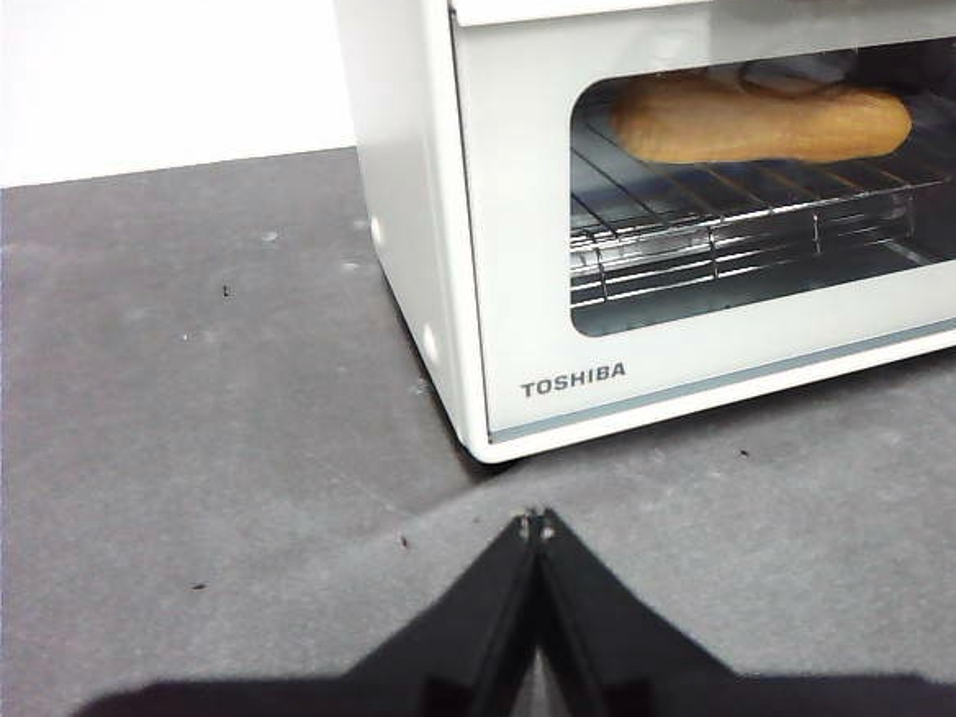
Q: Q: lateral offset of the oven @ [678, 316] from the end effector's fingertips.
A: Taken left-right from the claw, the oven @ [678, 316] is located 0.051 metres right.
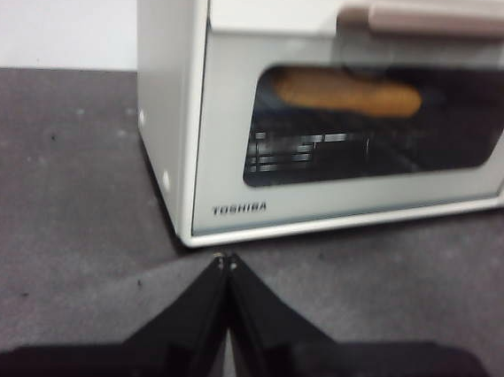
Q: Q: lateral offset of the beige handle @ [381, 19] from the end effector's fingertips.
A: Taken left-right from the claw, the beige handle @ [381, 19] is located 0.077 metres right.
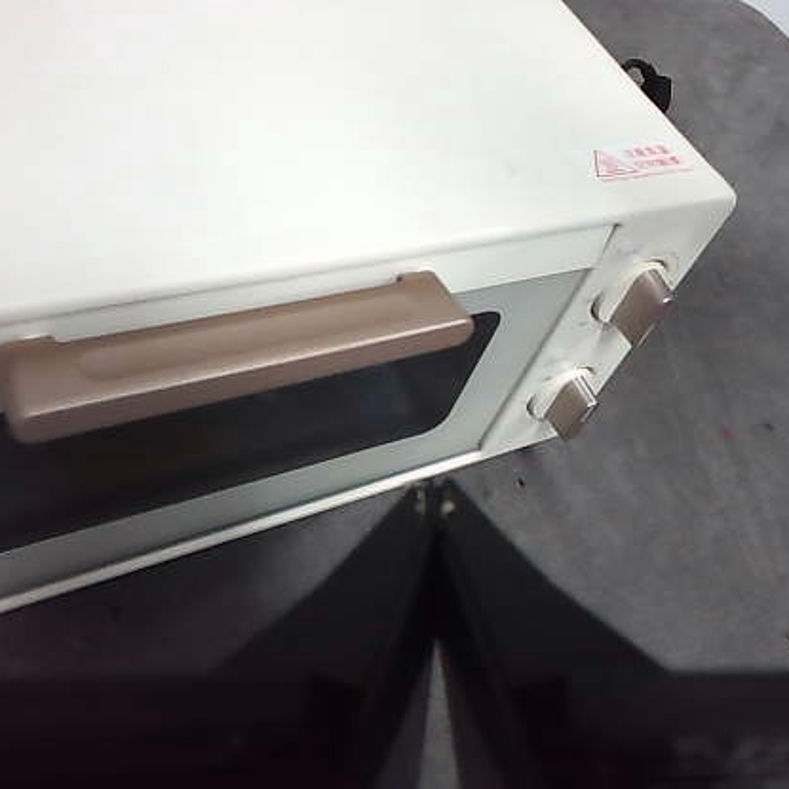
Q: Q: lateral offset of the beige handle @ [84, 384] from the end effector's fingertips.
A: Taken left-right from the claw, the beige handle @ [84, 384] is located 0.090 metres left.
